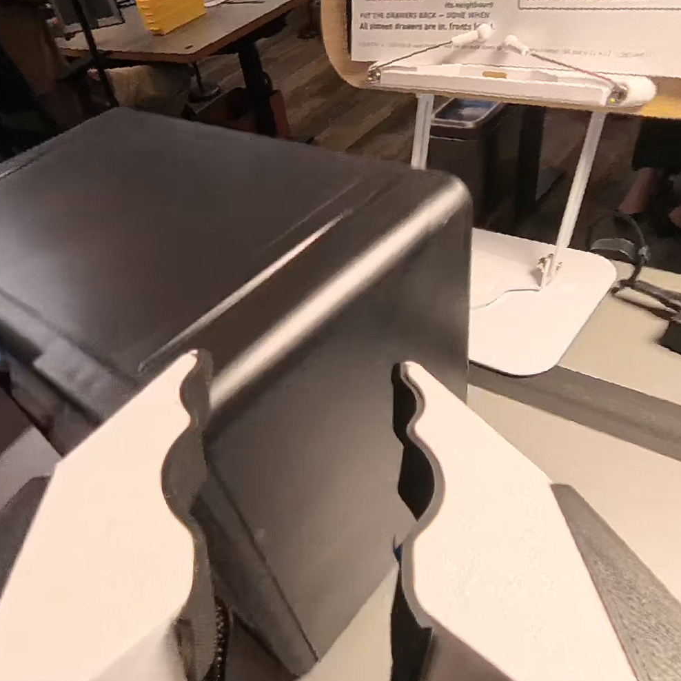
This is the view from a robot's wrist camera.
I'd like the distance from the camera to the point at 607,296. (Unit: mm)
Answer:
Its depth is about 488 mm.
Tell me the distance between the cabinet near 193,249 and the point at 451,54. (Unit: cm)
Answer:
I'd say 33.0 cm.
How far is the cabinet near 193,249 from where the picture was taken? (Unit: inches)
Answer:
The cabinet near 193,249 sits about 8.6 in away.
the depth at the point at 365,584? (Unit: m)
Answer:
Somewhere near 0.289 m.
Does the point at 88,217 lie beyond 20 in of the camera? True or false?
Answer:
False
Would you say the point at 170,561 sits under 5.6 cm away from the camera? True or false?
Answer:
False
